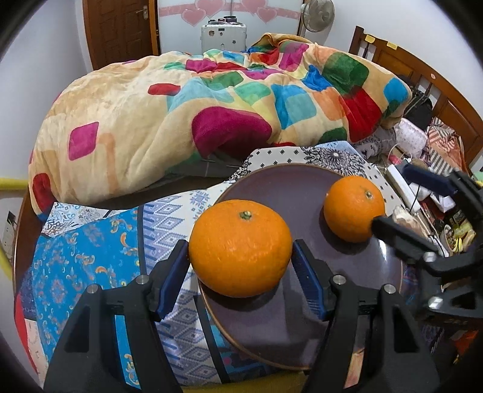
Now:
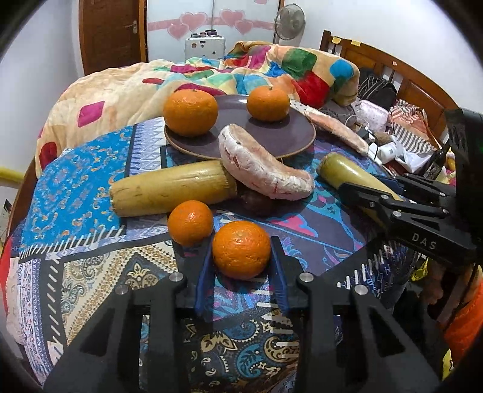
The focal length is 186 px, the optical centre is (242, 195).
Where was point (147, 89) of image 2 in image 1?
[155, 107]
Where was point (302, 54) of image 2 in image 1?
[350, 63]
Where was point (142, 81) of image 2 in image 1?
[149, 89]
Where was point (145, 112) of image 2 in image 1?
[153, 150]
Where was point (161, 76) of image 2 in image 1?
[173, 80]
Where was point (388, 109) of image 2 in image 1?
[426, 131]
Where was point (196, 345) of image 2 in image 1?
out of view
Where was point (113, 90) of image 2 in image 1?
[111, 103]
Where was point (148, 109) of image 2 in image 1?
[156, 147]
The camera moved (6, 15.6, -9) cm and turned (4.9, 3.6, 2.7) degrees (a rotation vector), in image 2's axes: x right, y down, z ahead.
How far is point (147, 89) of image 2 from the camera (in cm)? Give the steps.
Match in image 1: (155, 107)
Lens distortion: too large to triangulate
Depth ≈ 42.5 cm
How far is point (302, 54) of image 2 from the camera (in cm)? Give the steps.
Match in image 1: (350, 63)
Lens distortion: too large to triangulate
Depth ≈ 54.8 cm
